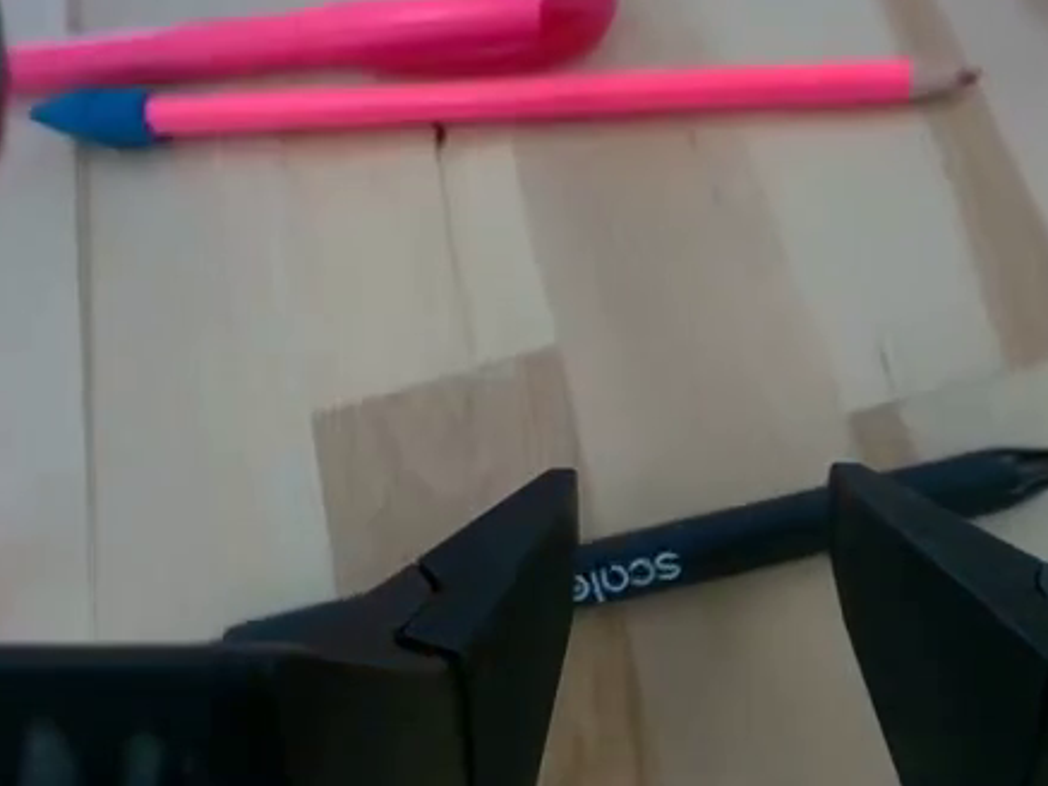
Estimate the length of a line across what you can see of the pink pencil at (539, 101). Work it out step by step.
Actual span ≈ 18.2 cm
Edge pixels: (39, 120), (969, 85)
Apparent span = √((969 − 39)² + (120 − 85)²) = 931 px
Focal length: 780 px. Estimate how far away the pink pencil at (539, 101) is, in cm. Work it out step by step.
Depth = focal length × actual span / apparent span = 780 × 18.2 / 931 = 15.2 cm
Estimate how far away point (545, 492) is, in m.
0.095
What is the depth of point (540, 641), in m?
0.082
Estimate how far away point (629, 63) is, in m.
0.154
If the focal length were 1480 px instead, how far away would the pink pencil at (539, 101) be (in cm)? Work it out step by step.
Depth = focal length × actual span / apparent span = 1480 × 18.2 / 931 = 28.9 cm
